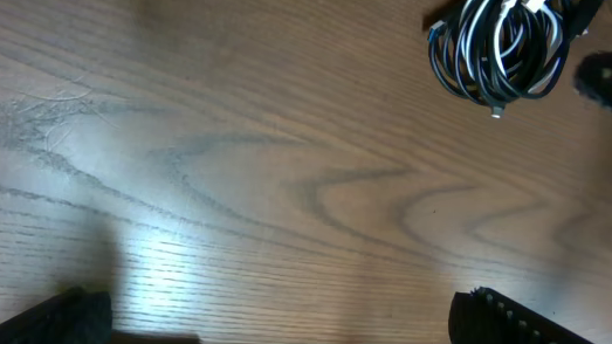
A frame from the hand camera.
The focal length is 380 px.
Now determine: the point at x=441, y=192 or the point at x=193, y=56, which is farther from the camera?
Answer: the point at x=441, y=192
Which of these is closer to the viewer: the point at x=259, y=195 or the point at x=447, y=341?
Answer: the point at x=259, y=195
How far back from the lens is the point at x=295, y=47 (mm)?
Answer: 265 mm
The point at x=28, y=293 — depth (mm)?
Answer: 253 mm
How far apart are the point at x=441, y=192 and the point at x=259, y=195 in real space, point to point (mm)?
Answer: 178 mm
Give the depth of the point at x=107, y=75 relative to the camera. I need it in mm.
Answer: 226 mm
